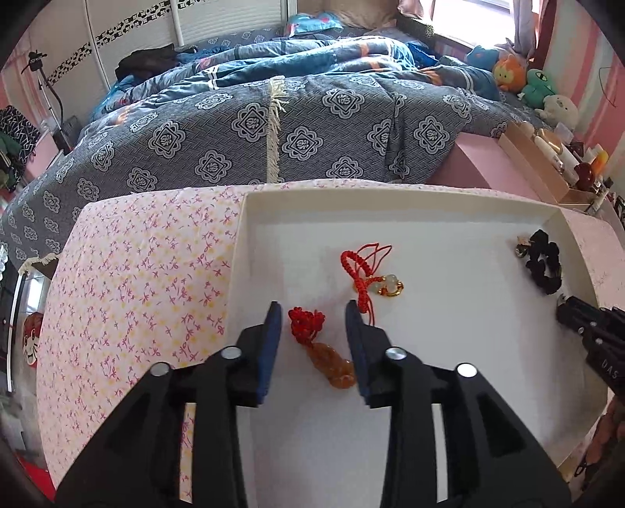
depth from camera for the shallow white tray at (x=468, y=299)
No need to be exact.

15 cm

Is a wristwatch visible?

Nope

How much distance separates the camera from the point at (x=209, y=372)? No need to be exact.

6 cm

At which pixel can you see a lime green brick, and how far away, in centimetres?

Can't see any lime green brick

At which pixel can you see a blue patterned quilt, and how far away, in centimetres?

(x=274, y=129), 40 cm

